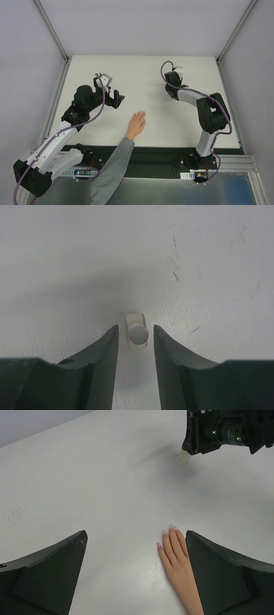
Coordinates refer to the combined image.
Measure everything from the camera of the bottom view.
Relative to the end effector, the bottle at column 184, row 456 falls on the right.
The bottle at column 184, row 456 lies ahead of the gripper tips, along the gripper axis, by 38.7 cm.
